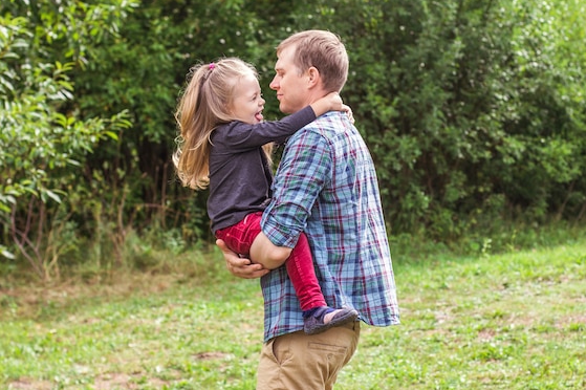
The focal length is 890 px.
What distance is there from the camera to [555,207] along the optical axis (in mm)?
12419

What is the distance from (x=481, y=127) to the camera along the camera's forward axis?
36.0 ft

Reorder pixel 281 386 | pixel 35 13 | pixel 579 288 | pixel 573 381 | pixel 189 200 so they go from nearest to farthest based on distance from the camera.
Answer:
pixel 281 386 → pixel 573 381 → pixel 579 288 → pixel 35 13 → pixel 189 200

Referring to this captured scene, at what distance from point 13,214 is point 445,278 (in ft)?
15.1

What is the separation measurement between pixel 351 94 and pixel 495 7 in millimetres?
2032

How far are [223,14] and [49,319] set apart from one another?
14.2ft

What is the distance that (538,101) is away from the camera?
1164cm

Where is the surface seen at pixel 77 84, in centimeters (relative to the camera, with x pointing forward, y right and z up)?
(1044, -254, 130)

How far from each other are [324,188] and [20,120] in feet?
16.0

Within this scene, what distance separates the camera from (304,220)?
9.30 feet

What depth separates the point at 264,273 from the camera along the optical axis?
9.77 ft

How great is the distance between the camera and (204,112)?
3.11 meters

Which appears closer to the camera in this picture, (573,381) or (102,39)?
(573,381)

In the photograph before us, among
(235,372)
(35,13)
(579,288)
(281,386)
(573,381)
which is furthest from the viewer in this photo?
(35,13)

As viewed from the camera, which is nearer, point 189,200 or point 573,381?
point 573,381

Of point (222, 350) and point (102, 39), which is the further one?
point (102, 39)

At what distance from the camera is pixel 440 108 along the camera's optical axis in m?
11.0

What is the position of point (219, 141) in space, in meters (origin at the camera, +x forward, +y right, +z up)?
(3.04, -0.25, 0.18)

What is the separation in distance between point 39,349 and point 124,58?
421cm

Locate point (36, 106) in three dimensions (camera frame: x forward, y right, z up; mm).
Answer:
(7262, -2097, 723)

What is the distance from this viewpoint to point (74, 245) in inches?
398

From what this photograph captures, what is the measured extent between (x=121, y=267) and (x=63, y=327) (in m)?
1.90

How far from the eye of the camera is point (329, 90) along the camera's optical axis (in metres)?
3.00
